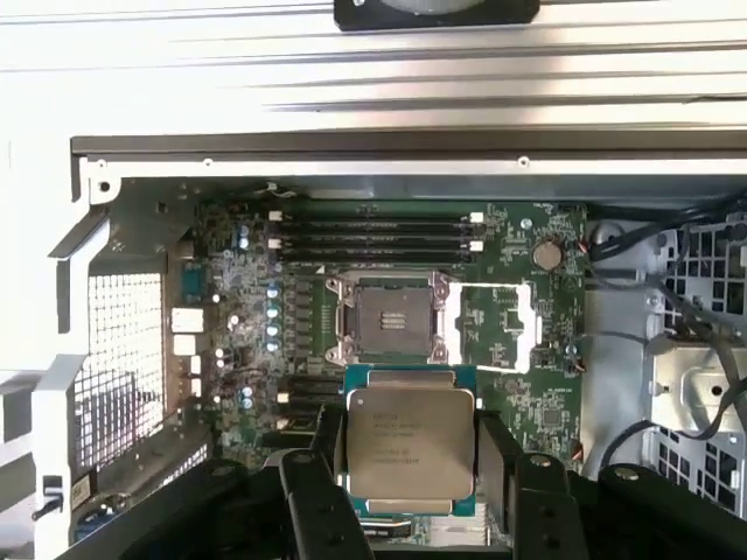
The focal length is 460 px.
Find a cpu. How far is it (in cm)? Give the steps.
Position in the image: (411, 439)
Edge pixels: (409, 366), (409, 513)
Size in pixels = 513 − 366 = 147 px
Real size ≈ 5.0 cm
Depth = focal length × real size ÷ size in pixels = 460 × 5.0 ÷ 147 = 15.6 cm
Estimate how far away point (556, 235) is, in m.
0.346
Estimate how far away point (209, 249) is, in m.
0.361
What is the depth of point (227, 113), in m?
0.202
